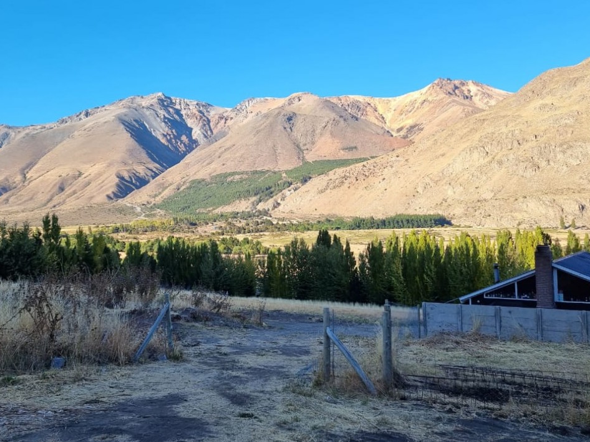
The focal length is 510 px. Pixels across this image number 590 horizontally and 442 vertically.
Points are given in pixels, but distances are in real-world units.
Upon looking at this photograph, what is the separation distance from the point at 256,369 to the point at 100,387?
150 inches

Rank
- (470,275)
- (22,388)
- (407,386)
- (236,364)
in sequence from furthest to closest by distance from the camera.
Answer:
(470,275)
(236,364)
(407,386)
(22,388)

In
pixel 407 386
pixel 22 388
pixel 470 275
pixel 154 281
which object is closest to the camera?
pixel 22 388

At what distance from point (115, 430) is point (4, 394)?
2270 millimetres

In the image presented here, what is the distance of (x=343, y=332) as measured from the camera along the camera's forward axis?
23.5m

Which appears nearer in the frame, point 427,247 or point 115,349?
point 115,349

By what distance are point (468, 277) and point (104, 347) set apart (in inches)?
1613

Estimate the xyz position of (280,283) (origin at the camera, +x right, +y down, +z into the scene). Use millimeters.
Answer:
(-1701, 7101, 57099)

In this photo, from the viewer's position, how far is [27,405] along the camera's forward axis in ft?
22.1

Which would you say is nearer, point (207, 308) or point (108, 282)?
point (108, 282)

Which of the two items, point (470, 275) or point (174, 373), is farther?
point (470, 275)

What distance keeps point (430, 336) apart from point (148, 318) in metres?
11.6

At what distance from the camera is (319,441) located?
608 centimetres

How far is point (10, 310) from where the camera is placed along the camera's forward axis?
378 inches

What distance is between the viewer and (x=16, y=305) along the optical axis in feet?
32.3

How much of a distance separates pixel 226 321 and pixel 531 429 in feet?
50.0

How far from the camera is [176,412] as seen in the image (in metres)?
6.99

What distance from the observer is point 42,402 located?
692 centimetres

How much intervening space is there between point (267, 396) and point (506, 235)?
5777cm

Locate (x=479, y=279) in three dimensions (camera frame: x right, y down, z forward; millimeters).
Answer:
(16604, 5336, 46502)

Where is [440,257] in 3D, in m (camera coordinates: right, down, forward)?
(13.69, 3.53, 48.60)

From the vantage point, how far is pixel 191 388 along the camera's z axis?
8568 millimetres

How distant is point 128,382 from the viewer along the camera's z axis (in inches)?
338
